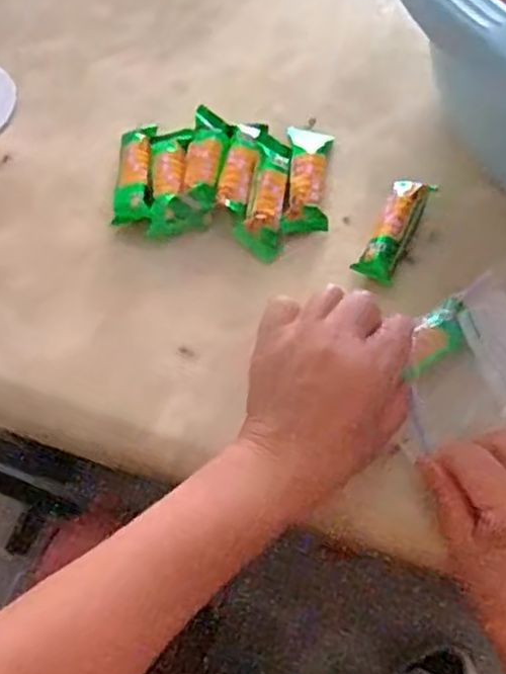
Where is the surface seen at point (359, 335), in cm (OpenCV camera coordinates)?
(5.6, -0.1, 35.5)

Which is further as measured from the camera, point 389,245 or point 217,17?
point 217,17

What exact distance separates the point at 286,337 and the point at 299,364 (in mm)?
18

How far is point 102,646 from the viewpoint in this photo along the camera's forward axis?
0.991 feet

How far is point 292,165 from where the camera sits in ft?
1.580

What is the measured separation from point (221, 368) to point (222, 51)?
28.4 centimetres

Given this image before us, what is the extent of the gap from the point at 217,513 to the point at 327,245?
0.218 m

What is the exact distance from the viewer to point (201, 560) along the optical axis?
33.1 centimetres

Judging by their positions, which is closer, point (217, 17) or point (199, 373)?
point (199, 373)

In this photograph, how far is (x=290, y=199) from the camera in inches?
18.46

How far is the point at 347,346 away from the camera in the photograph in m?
0.353

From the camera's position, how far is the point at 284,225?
18.47 inches

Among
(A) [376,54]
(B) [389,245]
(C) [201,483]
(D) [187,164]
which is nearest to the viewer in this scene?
(C) [201,483]

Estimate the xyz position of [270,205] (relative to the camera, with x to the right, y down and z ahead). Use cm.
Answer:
(1.2, -8.9, 46.8)

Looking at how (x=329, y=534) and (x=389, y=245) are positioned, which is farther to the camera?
(x=389, y=245)

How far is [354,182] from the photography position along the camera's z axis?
0.502 m

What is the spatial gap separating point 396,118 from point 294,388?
0.291m

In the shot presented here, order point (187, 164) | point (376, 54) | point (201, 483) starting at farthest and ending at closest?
point (376, 54)
point (187, 164)
point (201, 483)

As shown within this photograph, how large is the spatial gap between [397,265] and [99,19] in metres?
0.351

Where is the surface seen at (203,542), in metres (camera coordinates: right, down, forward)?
(-0.024, 0.102, 0.333)

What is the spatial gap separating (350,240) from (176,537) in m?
0.244

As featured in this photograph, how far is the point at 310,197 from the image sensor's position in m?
0.470

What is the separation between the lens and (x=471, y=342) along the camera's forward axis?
1.345 ft
